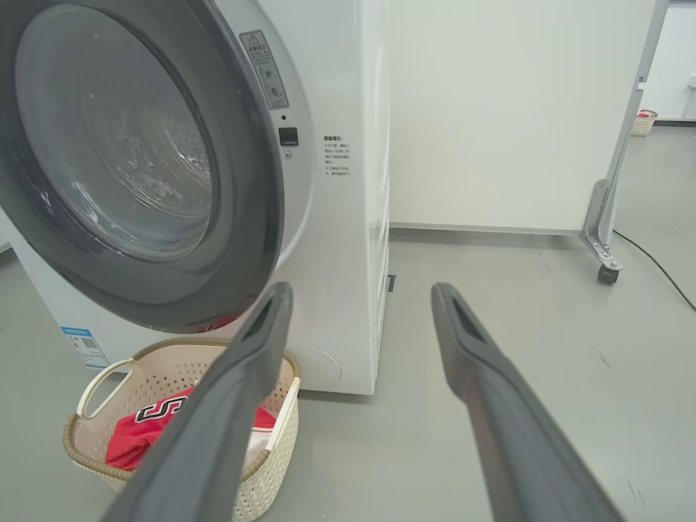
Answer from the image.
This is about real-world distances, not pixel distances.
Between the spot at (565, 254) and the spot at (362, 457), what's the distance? 0.907 meters.
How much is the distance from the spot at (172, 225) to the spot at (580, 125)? 0.969 meters.
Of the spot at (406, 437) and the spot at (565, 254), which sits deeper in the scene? The spot at (565, 254).
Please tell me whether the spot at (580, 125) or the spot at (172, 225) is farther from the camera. The spot at (580, 125).
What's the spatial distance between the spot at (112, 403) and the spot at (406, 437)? 0.467 meters.
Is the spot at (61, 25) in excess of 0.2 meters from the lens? Yes.
